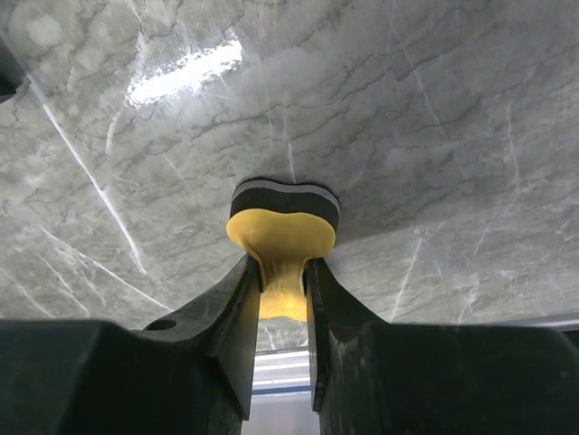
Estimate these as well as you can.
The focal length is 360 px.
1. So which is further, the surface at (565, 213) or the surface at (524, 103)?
surface at (565, 213)
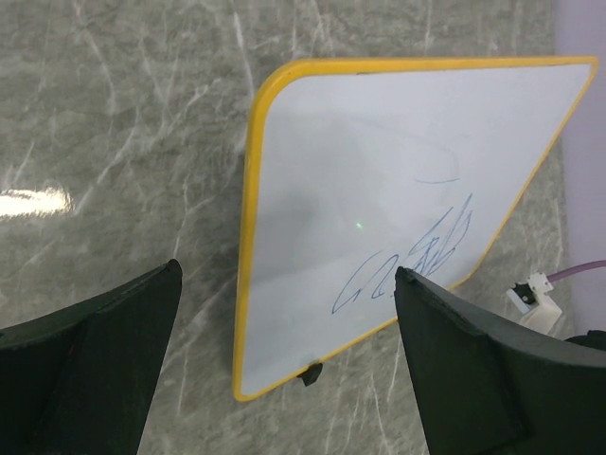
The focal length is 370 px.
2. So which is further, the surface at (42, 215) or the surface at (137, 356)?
surface at (42, 215)
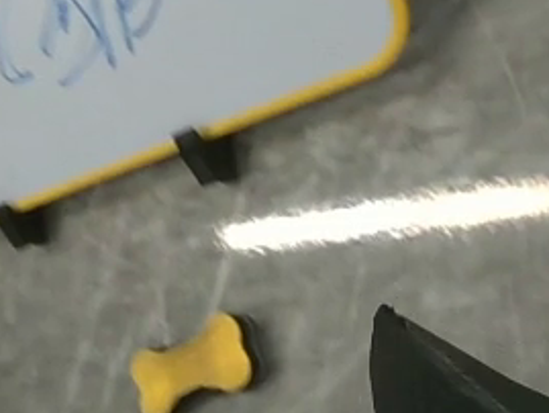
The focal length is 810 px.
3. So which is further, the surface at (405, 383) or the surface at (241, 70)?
surface at (241, 70)
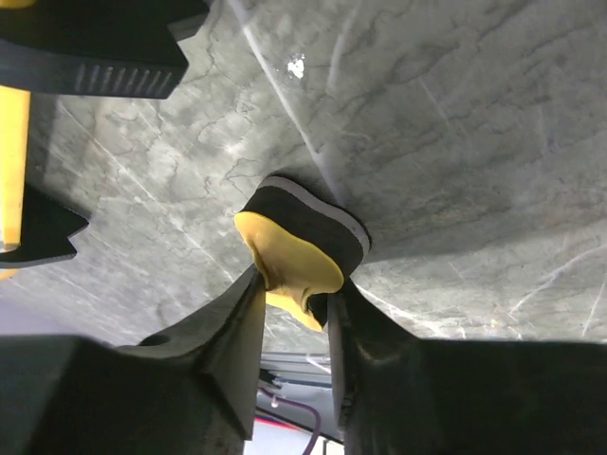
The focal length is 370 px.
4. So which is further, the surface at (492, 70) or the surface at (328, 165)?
surface at (328, 165)
